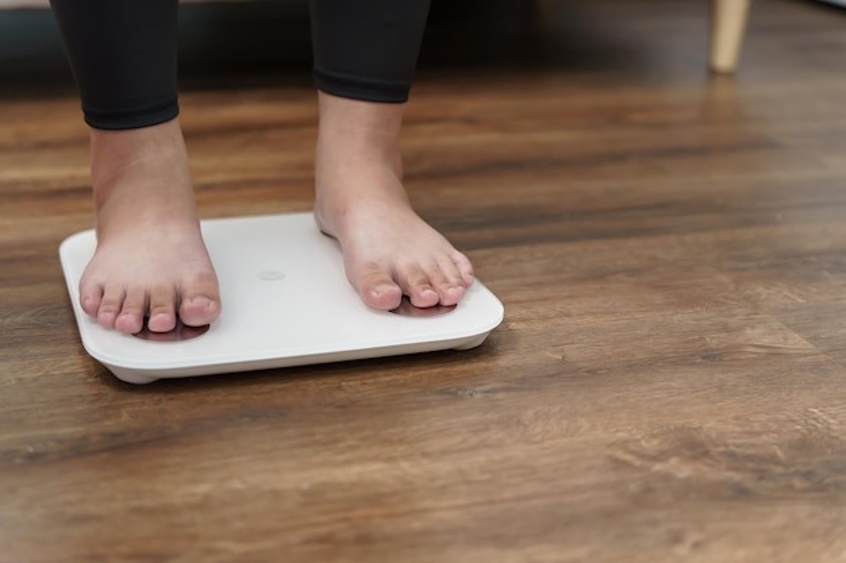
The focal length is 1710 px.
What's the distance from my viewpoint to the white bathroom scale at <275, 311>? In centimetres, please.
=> 116.3 cm.
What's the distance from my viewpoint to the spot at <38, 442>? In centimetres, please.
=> 105.4 cm.
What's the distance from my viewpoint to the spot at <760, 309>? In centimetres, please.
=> 125.4 cm.
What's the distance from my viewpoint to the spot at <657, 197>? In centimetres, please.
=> 152.7 cm.
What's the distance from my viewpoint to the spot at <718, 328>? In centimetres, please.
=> 121.9 cm.
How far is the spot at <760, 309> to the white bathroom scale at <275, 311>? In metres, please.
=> 0.359 m.
